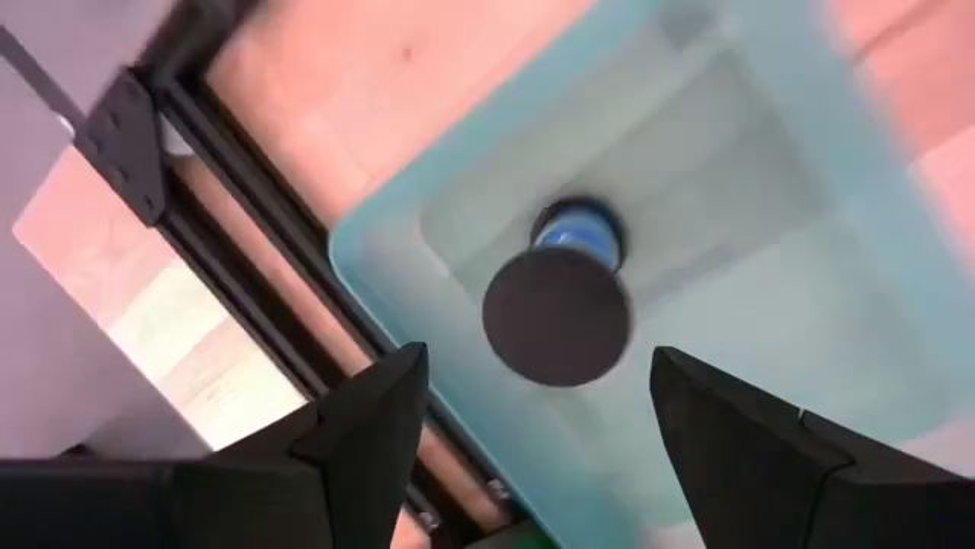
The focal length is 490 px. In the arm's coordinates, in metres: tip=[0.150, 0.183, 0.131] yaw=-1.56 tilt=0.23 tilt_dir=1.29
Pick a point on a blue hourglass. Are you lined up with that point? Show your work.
Blue hourglass: pixel (558, 313)
Where the gripper would land: (557, 303)
Offset right in the picture ~ 0.000 m
Offset up in the picture ~ -0.003 m
Picture right, in the arm's axes = (cos(yaw), sin(yaw)) = (cos(-1.56), sin(-1.56)) = (0.011, -1.000)
Picture up, in the arm's axes = (-sin(yaw), cos(yaw)) = (1.000, 0.011)
Move = offset right * picture right + offset up * picture up = 0.000 * (0.011, -1.000) + (-0.003) * (1.000, 0.011) = (-0.003, 0.000) m
New position = tip + move = (0.150, 0.183) + (-0.003, 0.000) = (0.147, 0.183) m
Length of the move = sqrt((-0.003)**2 + 0.000**2) = 0.003 m
Lined up (within 0.02 m)? 0.003 < 0.02, so yes
